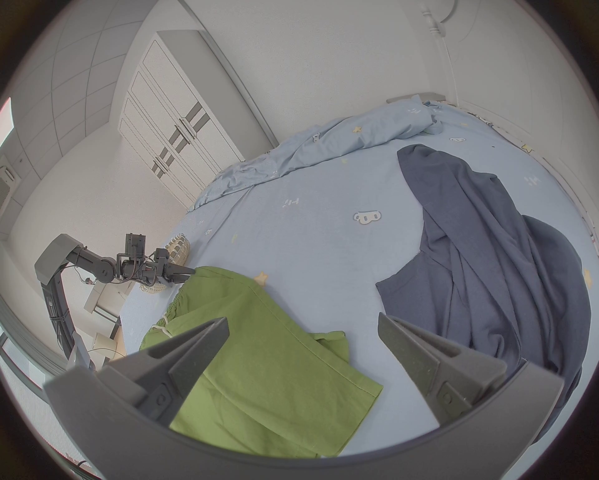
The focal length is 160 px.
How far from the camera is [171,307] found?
32.8cm

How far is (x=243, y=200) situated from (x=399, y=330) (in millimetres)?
685

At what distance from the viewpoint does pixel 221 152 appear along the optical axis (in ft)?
4.11

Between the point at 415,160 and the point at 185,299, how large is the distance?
2.113 feet

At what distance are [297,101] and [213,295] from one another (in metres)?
1.64

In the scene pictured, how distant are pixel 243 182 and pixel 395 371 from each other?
87.5 centimetres

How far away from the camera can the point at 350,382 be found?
0.13 metres

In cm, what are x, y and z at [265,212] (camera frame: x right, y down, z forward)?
(-10.2, -8.5, 48.2)

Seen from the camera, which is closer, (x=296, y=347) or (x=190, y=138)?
(x=296, y=347)

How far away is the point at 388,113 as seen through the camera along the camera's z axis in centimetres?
44.3

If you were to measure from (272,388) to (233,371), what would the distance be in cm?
6.1

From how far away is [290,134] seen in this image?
1453 millimetres

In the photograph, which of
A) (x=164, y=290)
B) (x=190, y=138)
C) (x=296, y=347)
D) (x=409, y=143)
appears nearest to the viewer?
(x=296, y=347)

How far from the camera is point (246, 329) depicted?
0.21 metres

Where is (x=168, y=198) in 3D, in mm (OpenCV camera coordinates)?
(-1934, -616, 1961)

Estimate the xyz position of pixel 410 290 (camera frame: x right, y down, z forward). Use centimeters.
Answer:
(13.7, 6.2, 17.1)

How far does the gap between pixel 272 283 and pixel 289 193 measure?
308 millimetres

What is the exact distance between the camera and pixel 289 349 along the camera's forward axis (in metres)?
0.18

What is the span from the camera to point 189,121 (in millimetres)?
1035

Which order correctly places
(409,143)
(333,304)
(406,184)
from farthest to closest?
(409,143), (406,184), (333,304)

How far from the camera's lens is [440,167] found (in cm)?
23.8

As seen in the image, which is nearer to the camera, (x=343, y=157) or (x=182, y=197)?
(x=343, y=157)

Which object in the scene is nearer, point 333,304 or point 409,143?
point 333,304
